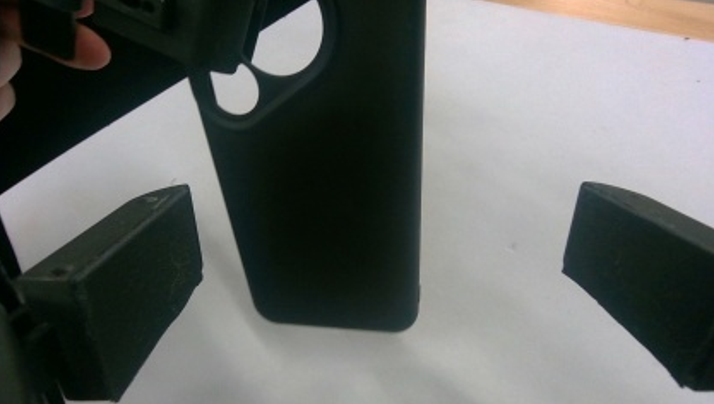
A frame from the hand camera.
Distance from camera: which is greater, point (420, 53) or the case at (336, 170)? The case at (336, 170).
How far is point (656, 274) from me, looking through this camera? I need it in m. 0.067 m.
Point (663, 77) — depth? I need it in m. 0.280 m.
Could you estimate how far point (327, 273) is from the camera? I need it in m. 0.159 m.
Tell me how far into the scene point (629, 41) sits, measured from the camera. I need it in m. 0.314 m.
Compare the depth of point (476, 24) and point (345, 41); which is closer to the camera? Point (345, 41).
